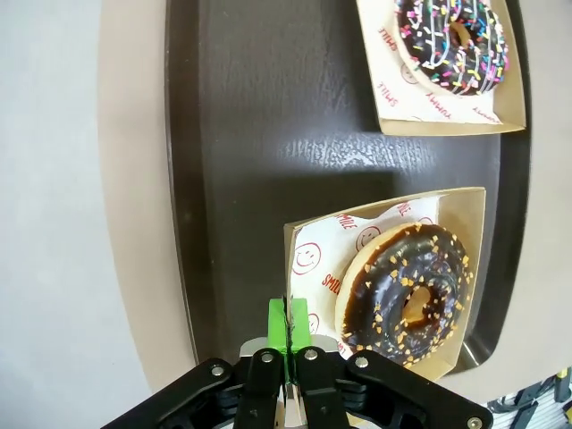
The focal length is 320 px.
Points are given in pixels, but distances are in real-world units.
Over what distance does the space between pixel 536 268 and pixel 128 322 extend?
41.8cm

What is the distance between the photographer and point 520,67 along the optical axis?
0.197 meters

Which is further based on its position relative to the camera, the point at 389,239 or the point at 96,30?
the point at 96,30

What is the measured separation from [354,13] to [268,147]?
0.124m

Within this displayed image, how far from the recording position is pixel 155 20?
8.10 inches

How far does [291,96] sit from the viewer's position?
8.72 inches

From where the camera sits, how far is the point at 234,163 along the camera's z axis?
0.232m

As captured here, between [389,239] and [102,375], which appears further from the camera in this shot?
[102,375]

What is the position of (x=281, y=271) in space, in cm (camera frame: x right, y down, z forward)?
(-0.3, 4.1, 25.4)

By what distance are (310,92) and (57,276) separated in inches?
52.74

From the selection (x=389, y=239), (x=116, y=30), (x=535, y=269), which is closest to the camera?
(x=389, y=239)

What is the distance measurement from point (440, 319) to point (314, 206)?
121 millimetres

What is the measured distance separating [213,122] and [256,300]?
0.144m

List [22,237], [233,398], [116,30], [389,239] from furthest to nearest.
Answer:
[22,237] > [116,30] > [389,239] > [233,398]

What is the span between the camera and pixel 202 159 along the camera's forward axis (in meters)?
0.230

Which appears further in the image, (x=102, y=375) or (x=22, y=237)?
(x=102, y=375)

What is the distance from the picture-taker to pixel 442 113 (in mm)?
218

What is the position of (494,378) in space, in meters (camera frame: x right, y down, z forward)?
(0.258, 0.196, 0.304)

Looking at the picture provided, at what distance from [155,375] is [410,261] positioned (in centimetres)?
27.1

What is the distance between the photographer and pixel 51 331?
1.162m

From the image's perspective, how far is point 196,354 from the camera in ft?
0.802

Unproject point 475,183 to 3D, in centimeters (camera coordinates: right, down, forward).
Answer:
(16.2, -3.0, 24.1)

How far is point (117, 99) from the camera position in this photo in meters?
0.220
